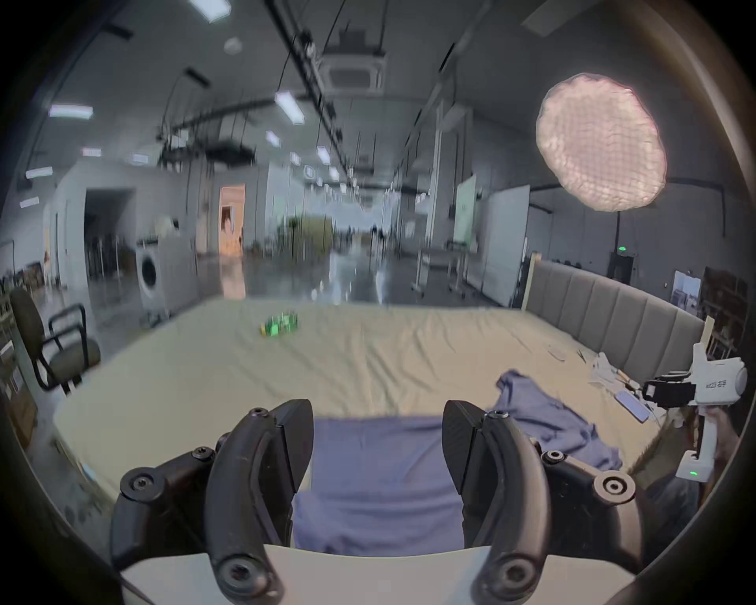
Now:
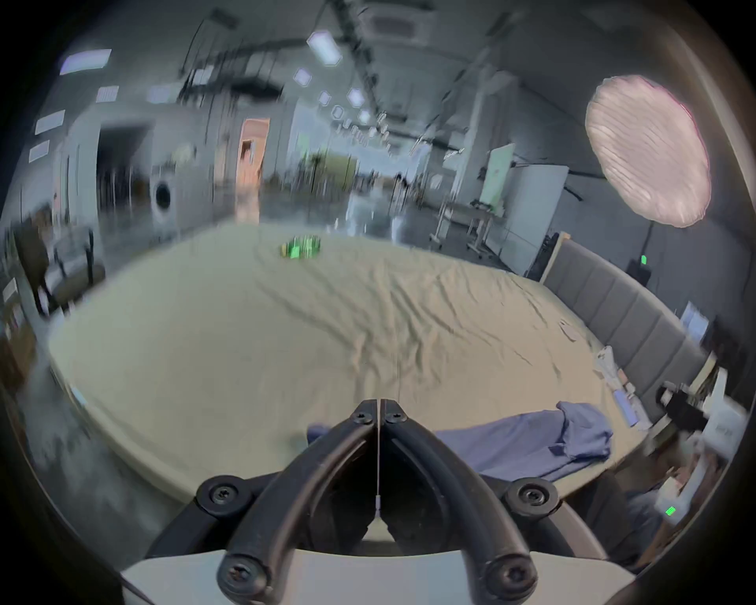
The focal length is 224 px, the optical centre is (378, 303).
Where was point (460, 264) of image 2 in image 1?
[438, 312]
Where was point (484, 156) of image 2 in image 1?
[451, 193]
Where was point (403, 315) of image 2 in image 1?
[380, 382]
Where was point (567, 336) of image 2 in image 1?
[555, 360]
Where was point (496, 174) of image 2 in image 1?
[464, 210]
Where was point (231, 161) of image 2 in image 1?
[212, 230]
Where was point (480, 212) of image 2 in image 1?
[454, 252]
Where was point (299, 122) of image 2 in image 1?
[273, 188]
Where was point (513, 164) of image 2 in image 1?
[478, 197]
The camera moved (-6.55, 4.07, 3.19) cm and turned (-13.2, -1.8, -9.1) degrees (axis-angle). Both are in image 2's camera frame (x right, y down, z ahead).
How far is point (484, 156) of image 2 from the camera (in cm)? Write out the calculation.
In image 1: (451, 193)
Lens distortion: too large to triangulate
Depth by eye ≈ 468.6 cm
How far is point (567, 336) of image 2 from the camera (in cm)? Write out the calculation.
In image 1: (555, 360)
Lens distortion: too large to triangulate
Depth by eye ≈ 70.3 cm
